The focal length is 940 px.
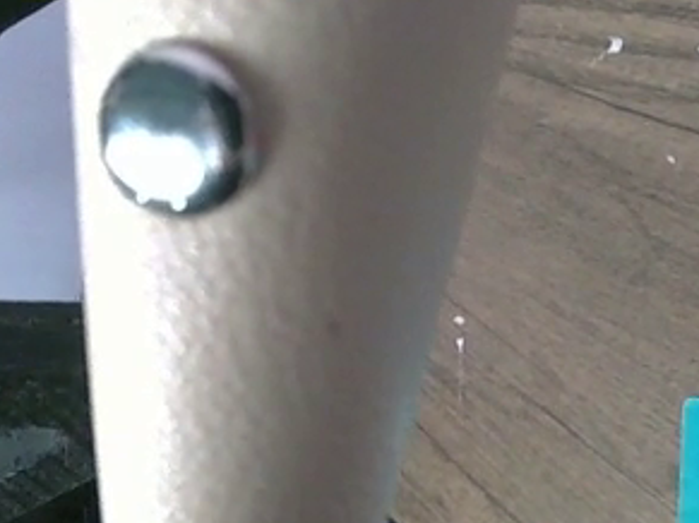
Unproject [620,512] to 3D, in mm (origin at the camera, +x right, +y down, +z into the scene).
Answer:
(79, 75, 288)

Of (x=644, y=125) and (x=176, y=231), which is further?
(x=644, y=125)

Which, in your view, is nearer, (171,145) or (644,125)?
(171,145)

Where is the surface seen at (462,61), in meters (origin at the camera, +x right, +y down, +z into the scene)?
(0.005, -0.009, 0.044)

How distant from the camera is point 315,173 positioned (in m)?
0.042

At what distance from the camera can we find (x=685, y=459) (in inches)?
10.63

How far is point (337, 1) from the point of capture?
0.039 m

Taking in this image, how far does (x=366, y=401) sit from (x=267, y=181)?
1.4 cm

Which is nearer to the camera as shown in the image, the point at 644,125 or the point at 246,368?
the point at 246,368

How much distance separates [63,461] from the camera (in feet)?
0.303

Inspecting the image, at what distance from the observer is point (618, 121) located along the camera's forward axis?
0.298 meters

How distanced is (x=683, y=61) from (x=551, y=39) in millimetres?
54

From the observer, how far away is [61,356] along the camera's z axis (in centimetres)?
7.8

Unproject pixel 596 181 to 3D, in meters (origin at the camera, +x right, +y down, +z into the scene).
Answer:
(0.075, -0.024, 0.304)

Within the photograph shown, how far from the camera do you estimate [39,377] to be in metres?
0.077

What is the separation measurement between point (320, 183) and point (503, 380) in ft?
0.988

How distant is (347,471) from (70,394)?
3.9 centimetres

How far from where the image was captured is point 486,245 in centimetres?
34.6

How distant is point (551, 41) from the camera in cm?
32.4
